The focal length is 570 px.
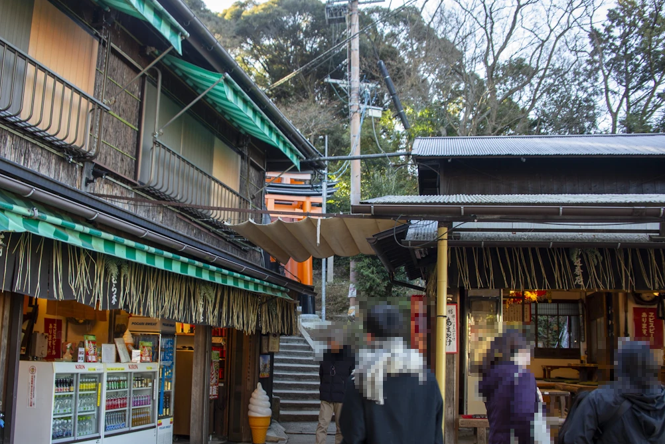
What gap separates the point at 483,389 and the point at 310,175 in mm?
11821

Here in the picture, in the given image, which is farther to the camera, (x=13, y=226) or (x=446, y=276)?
(x=446, y=276)

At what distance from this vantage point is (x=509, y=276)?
8519 mm

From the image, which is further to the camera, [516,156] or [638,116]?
[638,116]

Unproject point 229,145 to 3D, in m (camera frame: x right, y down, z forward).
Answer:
(-2.18, -1.61, 12.07)

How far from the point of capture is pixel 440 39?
27.6 metres

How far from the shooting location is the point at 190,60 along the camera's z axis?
31.2ft

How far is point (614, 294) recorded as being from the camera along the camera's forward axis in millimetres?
11216

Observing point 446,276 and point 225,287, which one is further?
point 225,287

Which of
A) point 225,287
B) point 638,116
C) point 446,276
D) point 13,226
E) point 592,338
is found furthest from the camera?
point 638,116

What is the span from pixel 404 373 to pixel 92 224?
480 centimetres

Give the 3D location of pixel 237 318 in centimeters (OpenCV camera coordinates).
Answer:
(-177, 180, 1062)

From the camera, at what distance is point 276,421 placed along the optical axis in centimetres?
1449

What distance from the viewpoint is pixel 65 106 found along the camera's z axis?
6.76m

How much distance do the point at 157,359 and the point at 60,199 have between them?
204 inches

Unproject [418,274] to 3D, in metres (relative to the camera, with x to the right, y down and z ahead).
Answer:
(1.93, 1.19, 13.01)

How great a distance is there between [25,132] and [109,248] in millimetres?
1524

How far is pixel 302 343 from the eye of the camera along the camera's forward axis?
19824mm

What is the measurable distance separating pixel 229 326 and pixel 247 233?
70.7 inches

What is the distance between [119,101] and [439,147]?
5743 millimetres

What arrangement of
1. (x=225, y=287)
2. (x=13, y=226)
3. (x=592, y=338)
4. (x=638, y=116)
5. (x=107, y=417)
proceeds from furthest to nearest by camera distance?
(x=638, y=116) → (x=592, y=338) → (x=225, y=287) → (x=107, y=417) → (x=13, y=226)

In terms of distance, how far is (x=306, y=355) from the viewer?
18515 millimetres

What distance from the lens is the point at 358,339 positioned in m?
3.47
